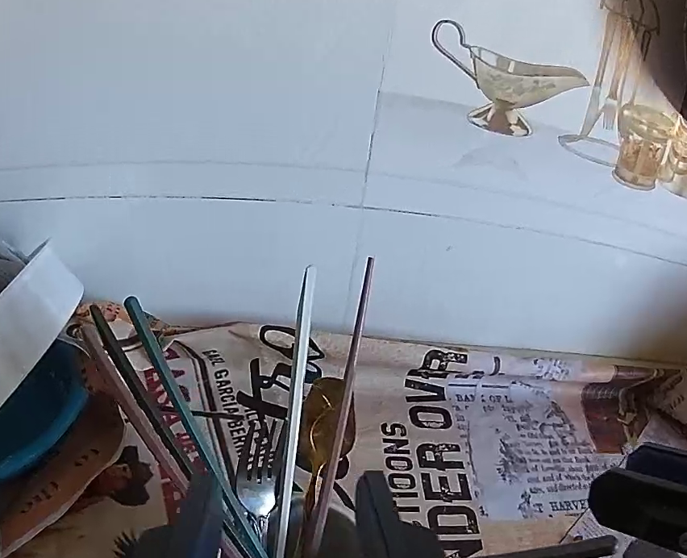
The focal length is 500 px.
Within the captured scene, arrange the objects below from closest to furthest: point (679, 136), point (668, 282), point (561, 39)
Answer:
point (561, 39) → point (679, 136) → point (668, 282)

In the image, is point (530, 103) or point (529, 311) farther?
point (529, 311)

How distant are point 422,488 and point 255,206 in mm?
257

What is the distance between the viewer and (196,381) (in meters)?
0.426

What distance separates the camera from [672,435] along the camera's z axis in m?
0.458

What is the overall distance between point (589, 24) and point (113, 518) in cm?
51.6

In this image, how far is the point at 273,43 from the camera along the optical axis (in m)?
0.316

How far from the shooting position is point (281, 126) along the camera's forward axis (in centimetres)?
34.9

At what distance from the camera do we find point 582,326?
465 millimetres

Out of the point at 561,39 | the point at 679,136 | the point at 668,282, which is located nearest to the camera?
the point at 561,39

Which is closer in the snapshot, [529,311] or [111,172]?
[111,172]

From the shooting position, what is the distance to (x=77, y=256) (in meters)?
0.381

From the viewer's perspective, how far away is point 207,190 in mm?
369

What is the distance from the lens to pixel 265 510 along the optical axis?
23.8 cm

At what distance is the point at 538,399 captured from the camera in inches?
18.71

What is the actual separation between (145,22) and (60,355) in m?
0.252

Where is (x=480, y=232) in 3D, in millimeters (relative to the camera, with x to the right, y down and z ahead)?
(115, -41, 406)

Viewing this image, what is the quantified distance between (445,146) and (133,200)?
24.4 cm

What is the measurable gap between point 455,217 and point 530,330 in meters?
0.148

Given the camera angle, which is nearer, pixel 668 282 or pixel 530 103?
pixel 530 103

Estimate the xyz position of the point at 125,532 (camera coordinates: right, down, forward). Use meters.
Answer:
(-0.152, 0.174, 0.289)

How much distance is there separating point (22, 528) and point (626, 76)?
0.564m

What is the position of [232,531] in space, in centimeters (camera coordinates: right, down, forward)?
(-5.3, 12.3, 21.6)
